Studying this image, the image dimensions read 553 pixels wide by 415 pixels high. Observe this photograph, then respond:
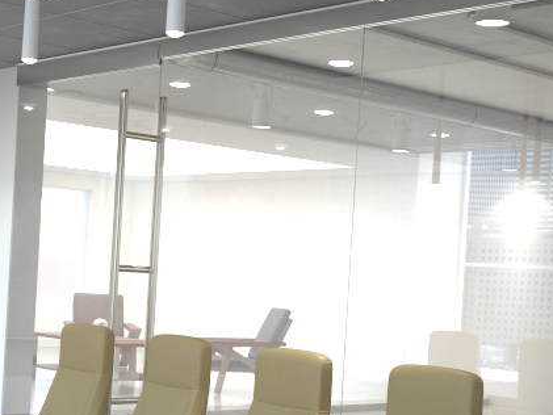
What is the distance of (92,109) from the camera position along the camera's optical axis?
9.54 m

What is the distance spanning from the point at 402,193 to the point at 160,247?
2.29 m

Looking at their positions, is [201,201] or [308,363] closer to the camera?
[308,363]

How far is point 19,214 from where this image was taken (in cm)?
1020

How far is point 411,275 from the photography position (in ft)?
23.4

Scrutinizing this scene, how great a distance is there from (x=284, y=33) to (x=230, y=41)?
53 cm

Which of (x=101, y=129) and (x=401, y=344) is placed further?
(x=101, y=129)

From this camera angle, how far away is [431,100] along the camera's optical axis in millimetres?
7137

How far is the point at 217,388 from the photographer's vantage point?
8.23 m

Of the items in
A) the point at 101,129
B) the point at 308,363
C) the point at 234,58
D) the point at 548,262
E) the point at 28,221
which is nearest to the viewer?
the point at 308,363

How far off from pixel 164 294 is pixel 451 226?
8.57 ft

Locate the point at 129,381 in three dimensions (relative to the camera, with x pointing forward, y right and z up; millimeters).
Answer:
(8929, -1139, -1350)

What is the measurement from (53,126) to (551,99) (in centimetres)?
477

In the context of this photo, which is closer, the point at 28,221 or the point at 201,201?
the point at 201,201

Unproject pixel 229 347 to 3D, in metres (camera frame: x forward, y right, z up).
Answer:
(8.18, -0.33, -0.99)

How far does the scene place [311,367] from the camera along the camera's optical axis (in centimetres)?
523

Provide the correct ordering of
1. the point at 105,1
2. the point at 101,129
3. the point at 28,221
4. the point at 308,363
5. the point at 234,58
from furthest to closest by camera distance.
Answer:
the point at 28,221 > the point at 101,129 > the point at 234,58 > the point at 105,1 > the point at 308,363

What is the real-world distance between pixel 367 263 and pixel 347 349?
566 millimetres

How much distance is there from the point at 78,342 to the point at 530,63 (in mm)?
2946

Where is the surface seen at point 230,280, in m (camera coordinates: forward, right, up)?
(8.22, -0.32, -0.51)

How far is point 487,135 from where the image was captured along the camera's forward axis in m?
6.83

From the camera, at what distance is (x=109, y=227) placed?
9.26m

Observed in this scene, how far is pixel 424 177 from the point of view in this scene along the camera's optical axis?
7116 millimetres
